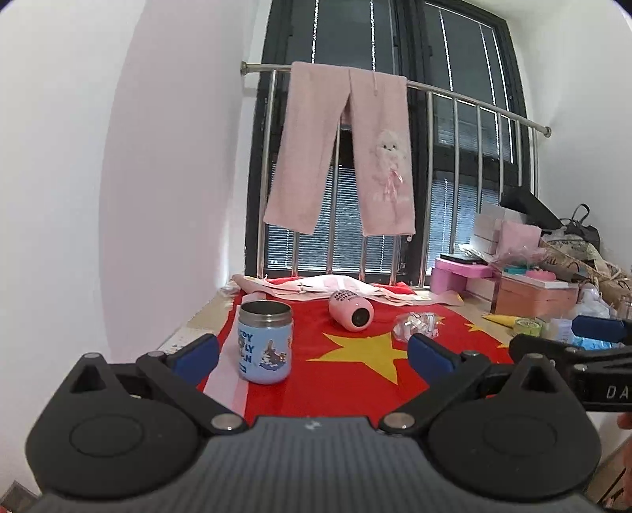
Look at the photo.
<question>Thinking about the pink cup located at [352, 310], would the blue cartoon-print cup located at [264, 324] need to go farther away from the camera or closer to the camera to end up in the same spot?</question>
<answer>farther</answer>
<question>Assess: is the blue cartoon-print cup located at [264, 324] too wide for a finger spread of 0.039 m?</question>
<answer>Yep</answer>
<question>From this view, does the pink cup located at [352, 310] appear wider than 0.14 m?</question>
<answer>Nope</answer>
